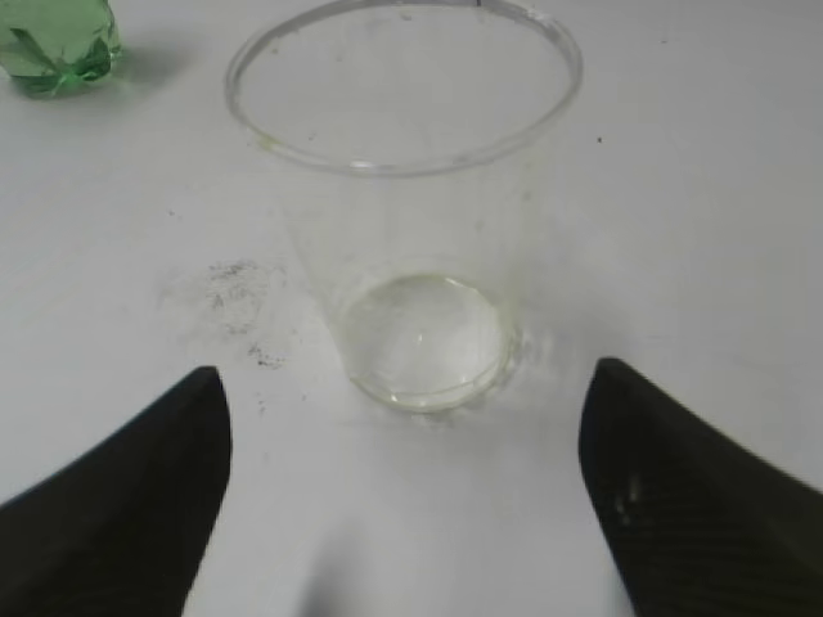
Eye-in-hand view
Q1. In a depth image where larger numbers mean farther from the camera, which would have the smaller value, the green bottle located at (58,44) or the cup located at (387,243)?
A1. the cup

Q2. To stop the green bottle located at (58,44) from being pushed sideways into the cup located at (387,243), which side of the green bottle located at (58,44) should a stopper go on, right or left, as the camera sees it?
A2. right

Q3. Turn the photo upside down with a half-turn. Is the cup located at (387,243) then to the right or left of the green bottle located at (58,44)?
A3. left

Q4. If depth is the z coordinate along the optical axis, pointing away from the lens, is the depth of the green bottle located at (58,44) higher than that of the cup located at (387,243)?
A4. yes

